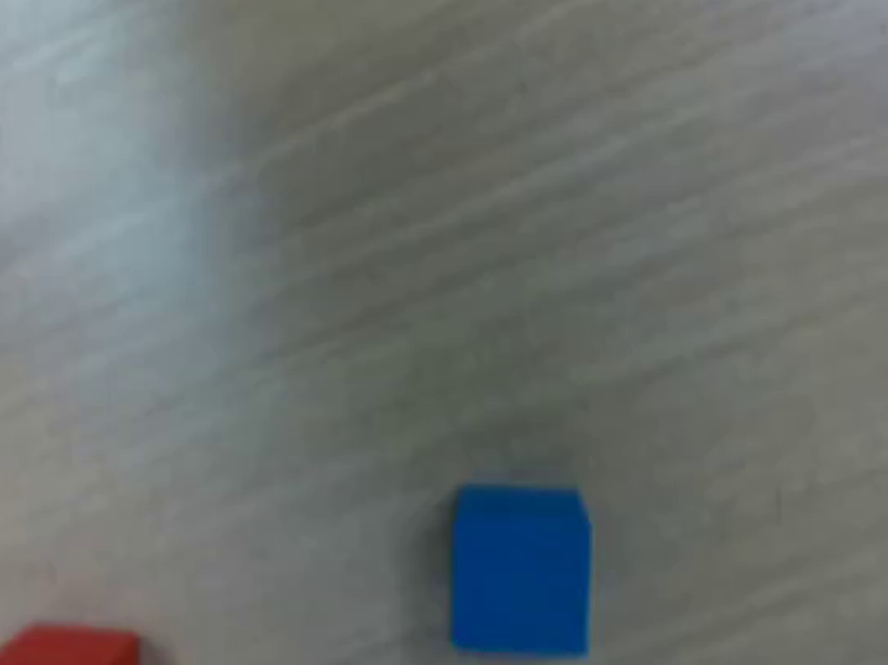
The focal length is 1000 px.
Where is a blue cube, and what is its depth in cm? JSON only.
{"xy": [519, 536], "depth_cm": 18.4}
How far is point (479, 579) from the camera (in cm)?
18.5
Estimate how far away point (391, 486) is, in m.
0.212
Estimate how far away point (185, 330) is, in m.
0.213
